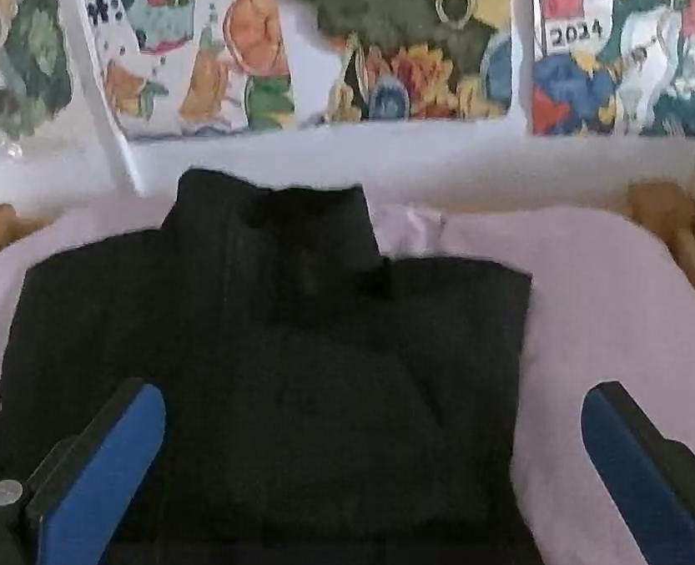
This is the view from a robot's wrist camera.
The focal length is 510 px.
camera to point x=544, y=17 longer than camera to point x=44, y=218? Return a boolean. false
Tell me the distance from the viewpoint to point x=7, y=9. 54.5 centimetres
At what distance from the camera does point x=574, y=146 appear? 55.4 centimetres
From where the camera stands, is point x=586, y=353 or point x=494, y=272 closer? point x=586, y=353
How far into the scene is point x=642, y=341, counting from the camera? 35.4 centimetres
